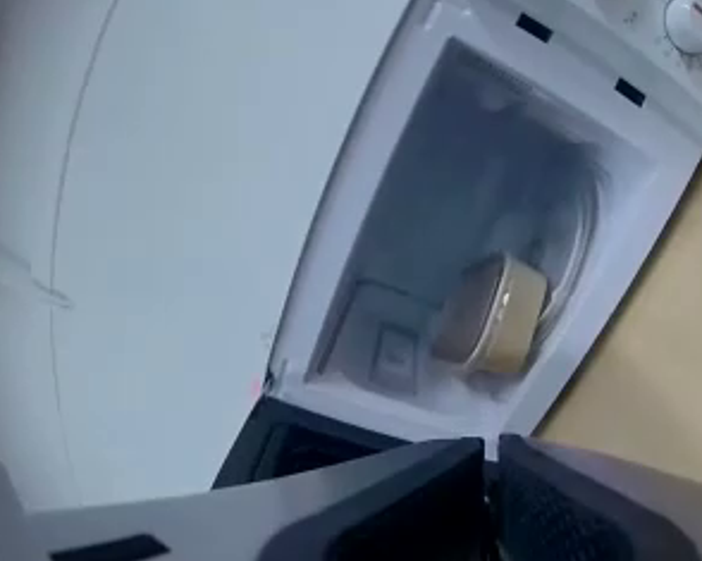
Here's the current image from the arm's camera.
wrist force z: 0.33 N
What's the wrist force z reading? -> The wrist force z reading is 0.33 N.
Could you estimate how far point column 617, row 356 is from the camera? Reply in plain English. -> From the lens, point column 617, row 356 is about 0.228 m away.
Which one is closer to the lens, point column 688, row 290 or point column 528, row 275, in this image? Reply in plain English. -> Of point column 688, row 290 and point column 528, row 275, the one in front from the camera's view is point column 688, row 290.
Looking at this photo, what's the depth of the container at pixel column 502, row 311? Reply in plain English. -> The depth of the container at pixel column 502, row 311 is 0.270 m.
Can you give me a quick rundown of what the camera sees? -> The wrist camera is looking at a white microwave, tilted in the frame, with its door open and a beige container inside. There's a large pale surface on the left and a tan surface on the right. Dark gripper fingertips show along the bottom edge.
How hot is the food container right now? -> Can't tell from a photo.
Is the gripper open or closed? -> It looks closed or very nearly so, with the fingertips almost touching.
